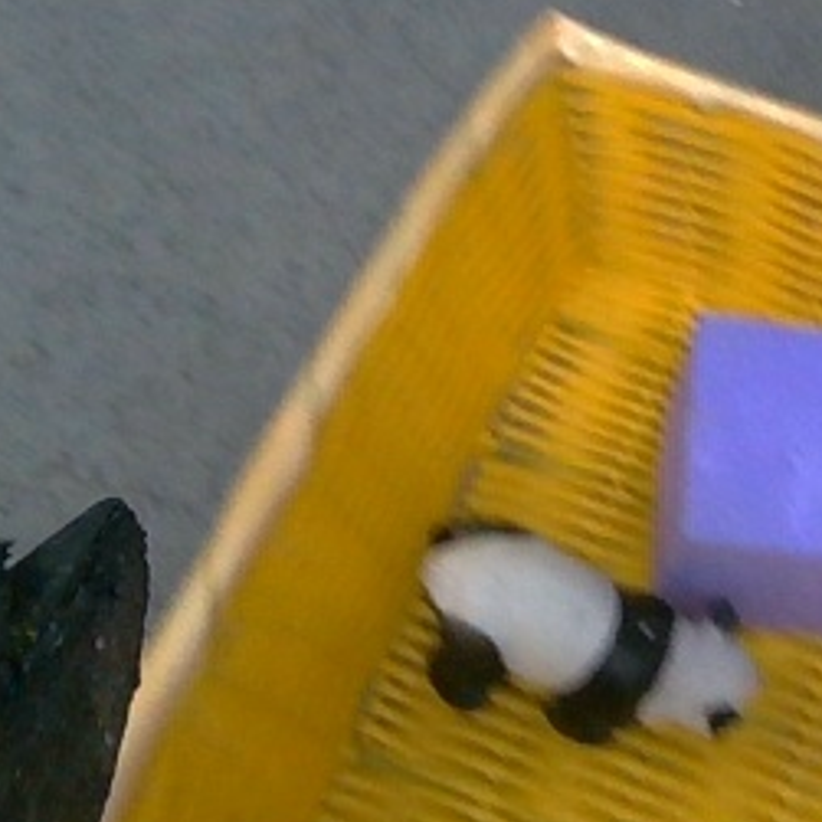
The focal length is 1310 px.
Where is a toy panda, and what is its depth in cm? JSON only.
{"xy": [528, 614], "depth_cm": 29.0}
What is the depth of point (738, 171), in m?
0.364
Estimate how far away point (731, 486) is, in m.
0.288
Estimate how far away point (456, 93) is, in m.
0.422
